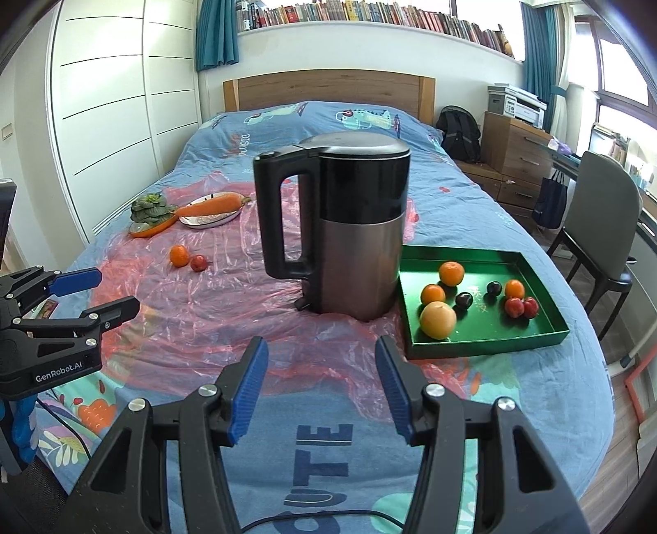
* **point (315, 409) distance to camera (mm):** 251
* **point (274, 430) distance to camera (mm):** 233
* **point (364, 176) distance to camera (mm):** 228
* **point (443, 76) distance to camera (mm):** 1237
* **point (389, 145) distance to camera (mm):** 233
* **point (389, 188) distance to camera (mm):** 241
